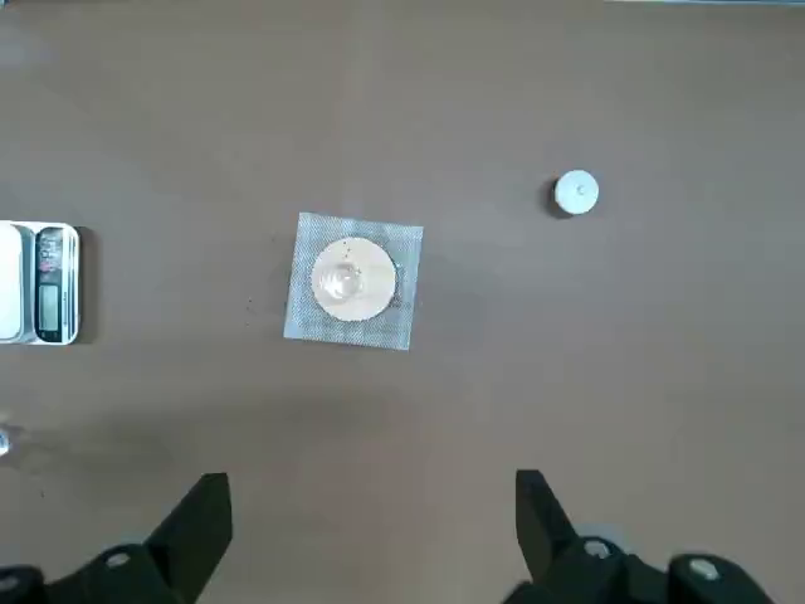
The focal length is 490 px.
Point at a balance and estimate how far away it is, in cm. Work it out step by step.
Position in the image: (40, 313)
Endpoints: (40, 223), (40, 344)
Span in the image = 344 - 223 = 121 px
Actual span ≈ 14.5 cm
Distance from the camera = focal length · actual span / span in the image = 490 · 14.5 / 121 = 58.7 cm
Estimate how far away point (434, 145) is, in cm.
60.2
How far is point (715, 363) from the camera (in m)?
0.616
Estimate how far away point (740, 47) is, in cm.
59.8
